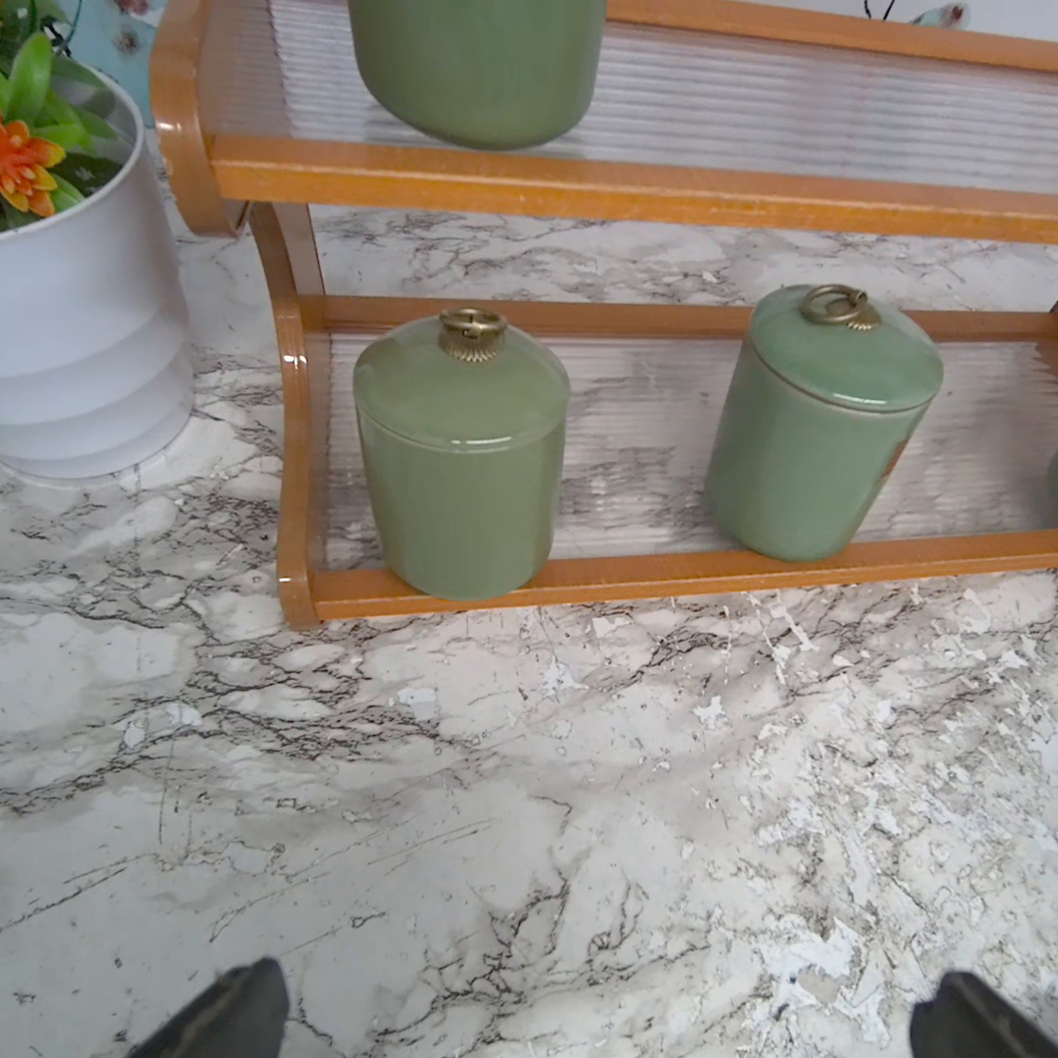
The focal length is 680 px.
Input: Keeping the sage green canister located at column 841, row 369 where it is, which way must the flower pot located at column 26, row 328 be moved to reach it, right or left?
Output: right
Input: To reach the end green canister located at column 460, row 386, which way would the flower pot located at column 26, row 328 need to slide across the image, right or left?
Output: right
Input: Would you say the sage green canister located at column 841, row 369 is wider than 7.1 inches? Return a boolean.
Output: false
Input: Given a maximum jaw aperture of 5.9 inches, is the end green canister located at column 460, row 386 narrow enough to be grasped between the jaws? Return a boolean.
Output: true
